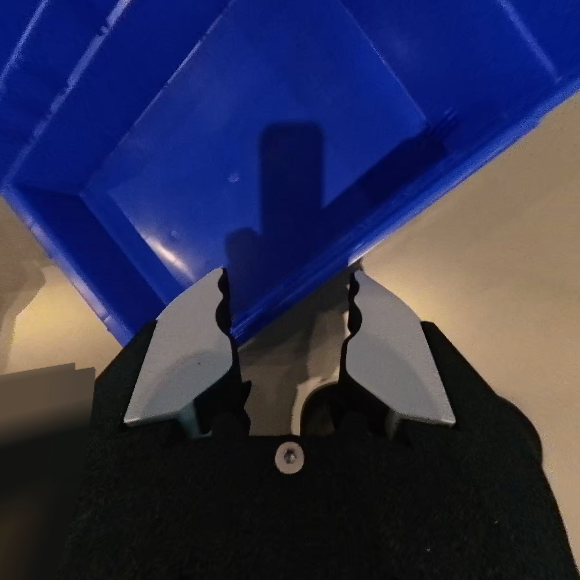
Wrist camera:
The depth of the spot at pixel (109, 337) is 10.3 in.
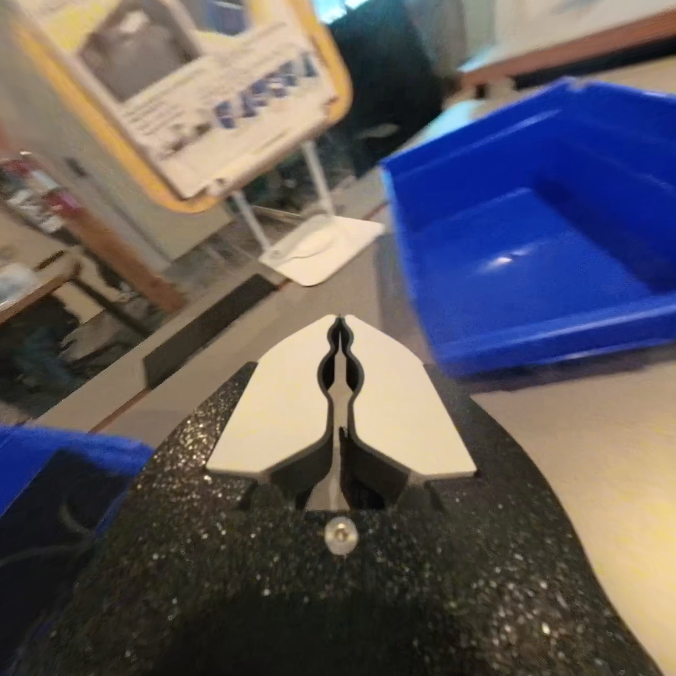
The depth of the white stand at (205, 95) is 14.0 in.
